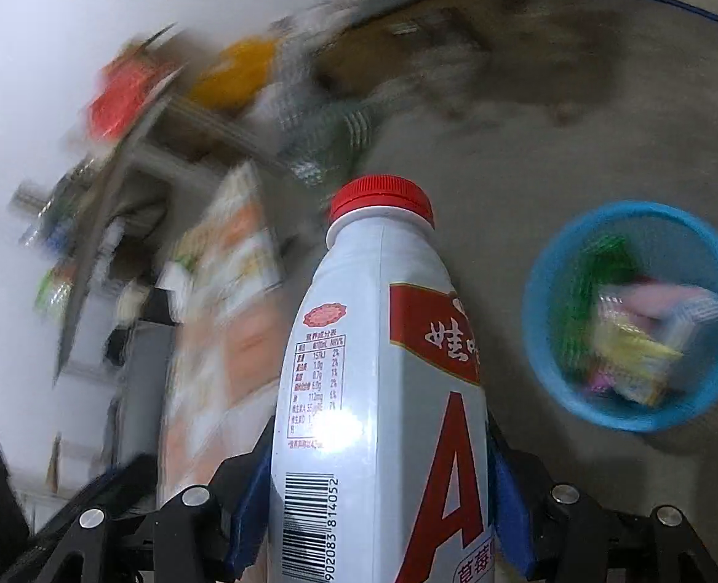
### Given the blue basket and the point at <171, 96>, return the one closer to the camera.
Checking the blue basket against the point at <171, 96>, the one with less depth is the blue basket.

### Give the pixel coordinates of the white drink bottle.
<374, 415>

